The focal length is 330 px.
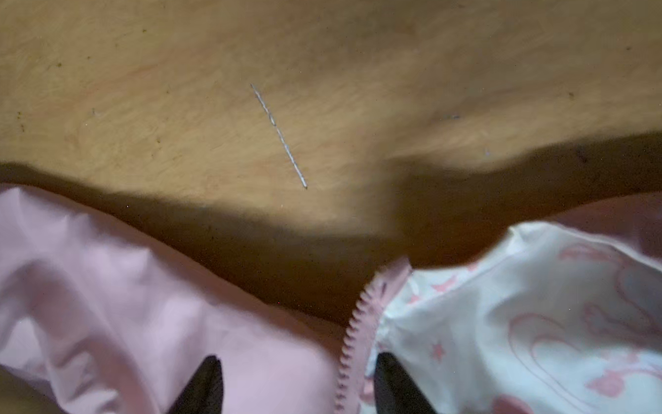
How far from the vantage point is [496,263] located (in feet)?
0.439

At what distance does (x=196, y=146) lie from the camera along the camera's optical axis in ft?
0.560

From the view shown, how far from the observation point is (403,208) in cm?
15.6

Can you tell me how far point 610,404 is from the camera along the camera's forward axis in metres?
0.127

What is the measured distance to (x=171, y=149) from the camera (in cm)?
17.4

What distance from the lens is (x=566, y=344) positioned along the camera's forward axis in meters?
0.127

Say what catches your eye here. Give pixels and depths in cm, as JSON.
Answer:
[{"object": "thin pale scratch", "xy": [280, 136], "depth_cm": 15.9}]

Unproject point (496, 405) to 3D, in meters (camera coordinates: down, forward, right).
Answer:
(0.071, 0.141, 0.062)

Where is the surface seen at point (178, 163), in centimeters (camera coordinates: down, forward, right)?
(-2.3, 17.6, -8.5)

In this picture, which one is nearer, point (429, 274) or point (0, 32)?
point (429, 274)

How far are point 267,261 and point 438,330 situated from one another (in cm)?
8.8

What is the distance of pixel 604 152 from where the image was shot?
0.136 meters

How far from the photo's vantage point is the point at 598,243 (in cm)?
12.3

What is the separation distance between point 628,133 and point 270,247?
154 mm

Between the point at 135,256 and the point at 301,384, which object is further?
the point at 135,256

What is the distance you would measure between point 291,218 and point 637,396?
0.137m

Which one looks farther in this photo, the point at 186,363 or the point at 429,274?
the point at 186,363

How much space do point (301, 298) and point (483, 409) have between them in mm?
89
